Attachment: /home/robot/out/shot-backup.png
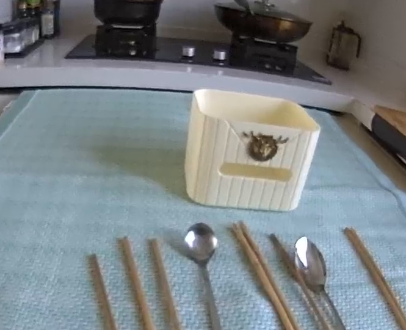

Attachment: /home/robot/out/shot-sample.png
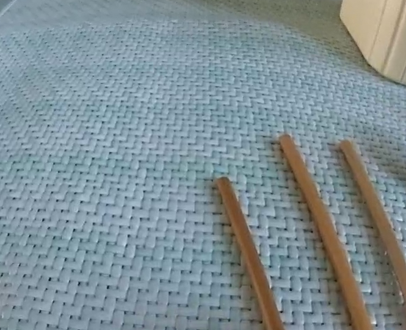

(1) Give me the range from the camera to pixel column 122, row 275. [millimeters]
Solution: About 136 mm.
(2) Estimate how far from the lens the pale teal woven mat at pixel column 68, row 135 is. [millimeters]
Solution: About 190 mm.
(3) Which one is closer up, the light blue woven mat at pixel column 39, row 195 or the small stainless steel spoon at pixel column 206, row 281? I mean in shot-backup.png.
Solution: The small stainless steel spoon.
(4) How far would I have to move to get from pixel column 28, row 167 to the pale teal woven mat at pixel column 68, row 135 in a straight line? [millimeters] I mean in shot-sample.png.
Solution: About 28 mm.
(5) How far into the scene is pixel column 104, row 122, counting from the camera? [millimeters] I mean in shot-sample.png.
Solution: About 198 mm.
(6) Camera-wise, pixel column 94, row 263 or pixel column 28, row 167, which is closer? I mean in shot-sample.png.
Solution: Pixel column 94, row 263.
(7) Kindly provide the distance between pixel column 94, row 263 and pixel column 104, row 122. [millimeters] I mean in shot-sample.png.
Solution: About 86 mm.
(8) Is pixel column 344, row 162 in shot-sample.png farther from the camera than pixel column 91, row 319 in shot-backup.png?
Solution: No.
